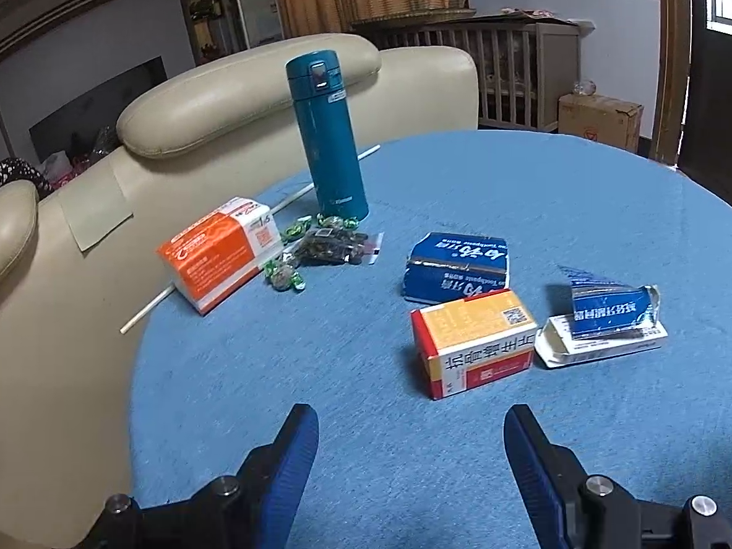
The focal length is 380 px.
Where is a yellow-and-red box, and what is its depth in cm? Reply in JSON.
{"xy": [474, 338], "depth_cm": 25.6}
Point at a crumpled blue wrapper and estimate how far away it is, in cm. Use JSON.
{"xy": [609, 304], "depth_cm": 27.6}
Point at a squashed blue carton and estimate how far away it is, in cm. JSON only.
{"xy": [459, 267], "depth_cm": 32.9}
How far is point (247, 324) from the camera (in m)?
0.367
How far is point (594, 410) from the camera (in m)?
0.252
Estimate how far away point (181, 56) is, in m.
2.952
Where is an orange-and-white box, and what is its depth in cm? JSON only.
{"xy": [221, 255], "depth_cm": 37.6}
